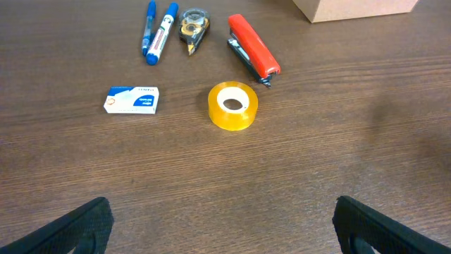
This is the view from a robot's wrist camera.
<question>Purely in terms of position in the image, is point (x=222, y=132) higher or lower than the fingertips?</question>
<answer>higher</answer>
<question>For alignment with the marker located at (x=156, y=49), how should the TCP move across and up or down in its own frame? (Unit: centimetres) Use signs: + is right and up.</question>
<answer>[-9.0, 3.3]</answer>
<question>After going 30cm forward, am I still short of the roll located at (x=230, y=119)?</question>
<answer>nope</answer>
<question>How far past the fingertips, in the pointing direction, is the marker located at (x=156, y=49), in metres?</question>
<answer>0.236</answer>
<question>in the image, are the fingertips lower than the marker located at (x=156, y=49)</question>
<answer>yep</answer>
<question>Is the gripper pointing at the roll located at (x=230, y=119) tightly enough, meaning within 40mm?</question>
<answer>yep</answer>
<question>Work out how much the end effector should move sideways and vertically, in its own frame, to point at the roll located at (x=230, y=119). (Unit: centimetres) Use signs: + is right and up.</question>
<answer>[0.5, -2.4]</answer>
